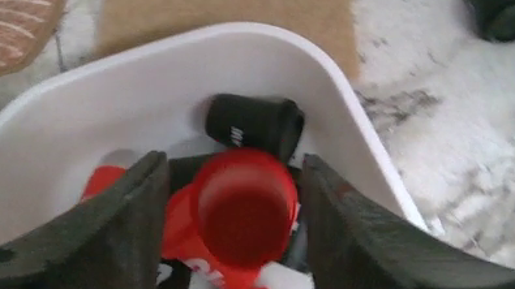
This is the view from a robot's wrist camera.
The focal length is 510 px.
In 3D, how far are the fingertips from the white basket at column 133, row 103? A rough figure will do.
The gap is 11 cm.
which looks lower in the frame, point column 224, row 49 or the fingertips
The fingertips are lower in the frame.
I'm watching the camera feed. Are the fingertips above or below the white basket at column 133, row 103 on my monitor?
In the photo, the fingertips are below the white basket at column 133, row 103.
